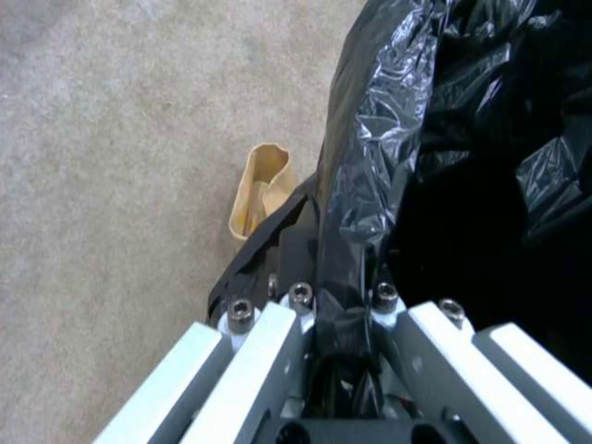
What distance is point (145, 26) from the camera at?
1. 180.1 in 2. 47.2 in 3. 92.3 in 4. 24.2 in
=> 4.
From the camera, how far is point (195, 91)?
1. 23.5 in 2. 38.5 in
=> 1.
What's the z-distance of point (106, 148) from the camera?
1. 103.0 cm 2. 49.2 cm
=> 2.
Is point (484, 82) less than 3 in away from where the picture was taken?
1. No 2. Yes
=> 1.
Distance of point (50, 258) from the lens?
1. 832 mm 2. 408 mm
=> 2.
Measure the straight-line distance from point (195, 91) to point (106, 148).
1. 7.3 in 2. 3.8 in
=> 1.
